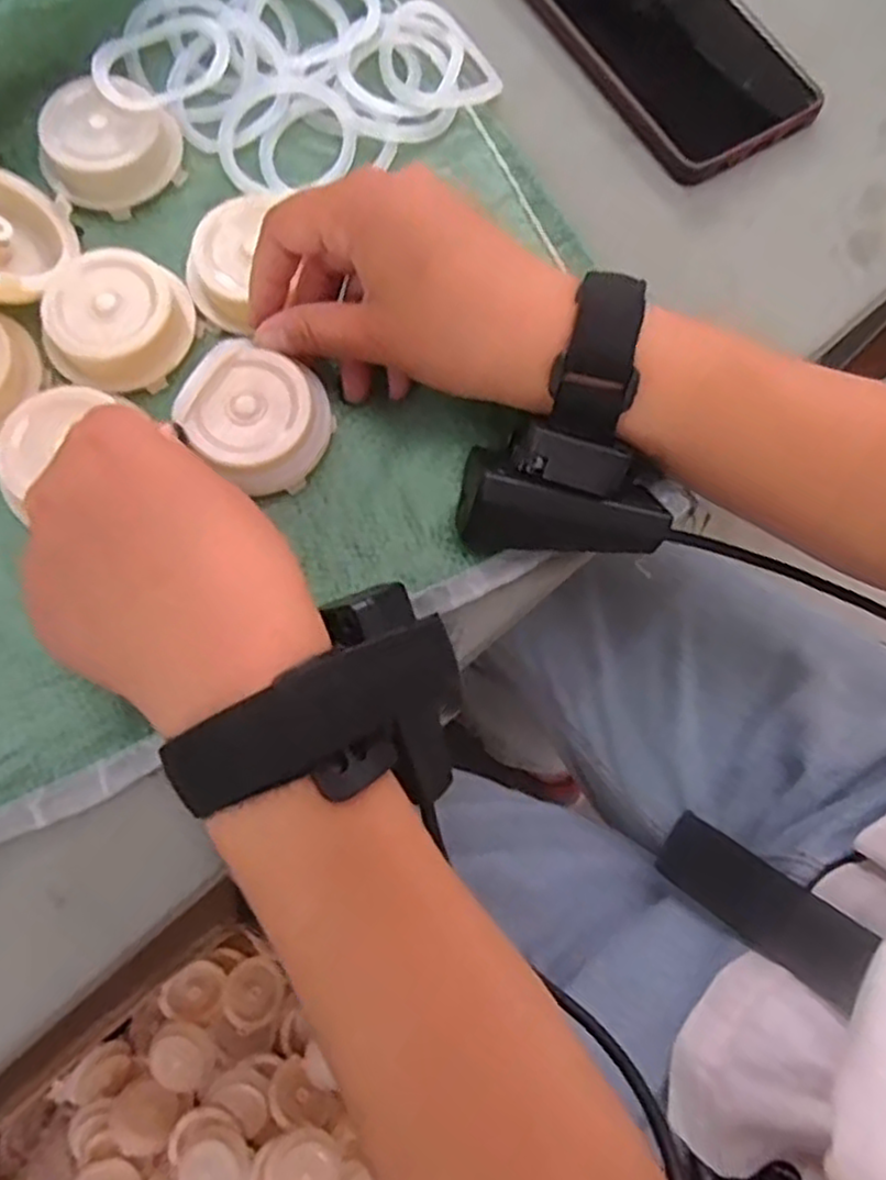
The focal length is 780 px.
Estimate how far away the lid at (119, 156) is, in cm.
32.0
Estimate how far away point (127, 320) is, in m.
0.297
